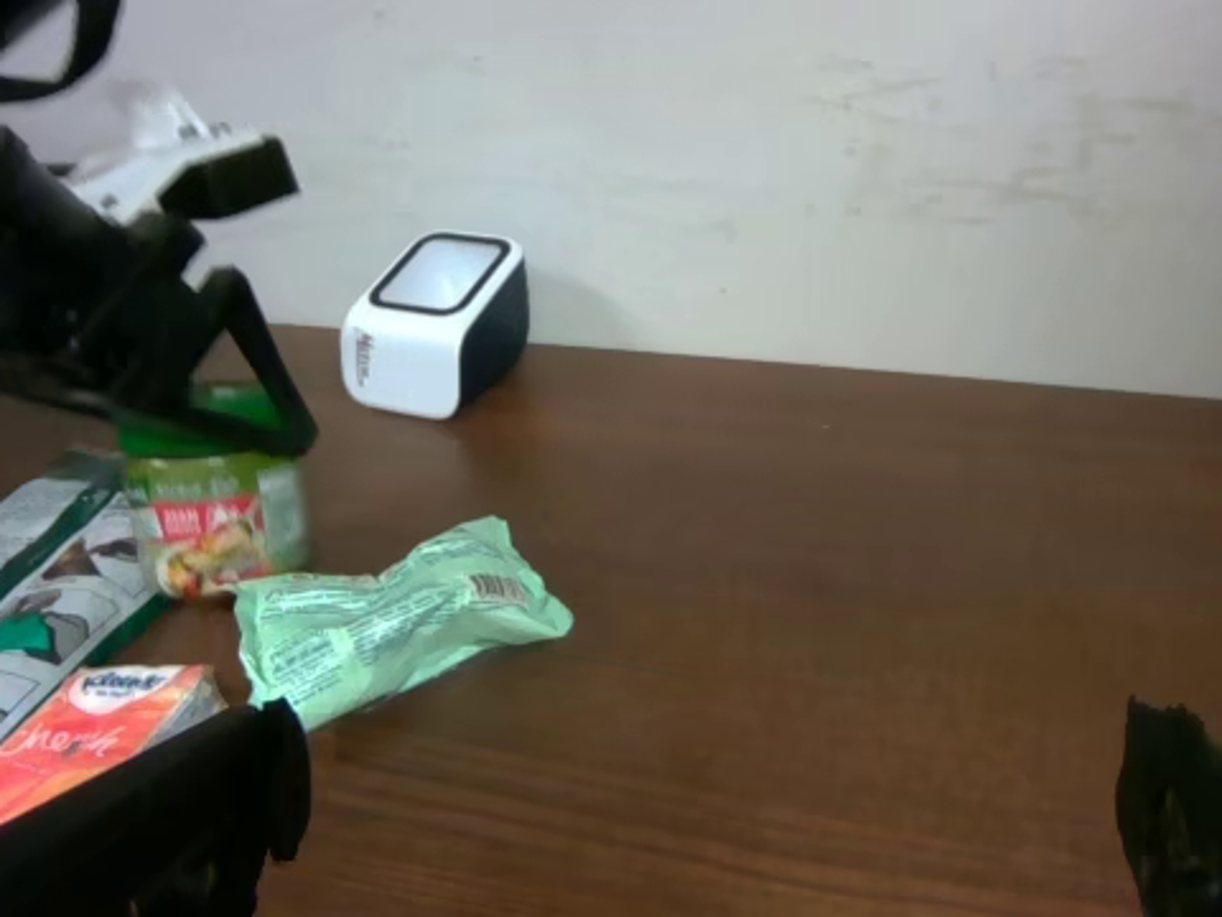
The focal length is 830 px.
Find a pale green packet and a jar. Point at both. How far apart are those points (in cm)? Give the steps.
Pale green packet: pixel (350, 638), depth ~ 29.9 cm
Jar: pixel (220, 520), depth ~ 34.1 cm
Difference across the image ~ 8.1 cm
Depth difference = 34.1 - 29.9 = 4.2 cm
Distance = sqrt(difference across the image**2 + depth difference**2) = sqrt(8.1**2 + 4.2**2) = 9.1 cm
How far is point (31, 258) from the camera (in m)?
0.267
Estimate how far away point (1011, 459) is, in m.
0.507
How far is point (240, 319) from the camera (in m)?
0.308
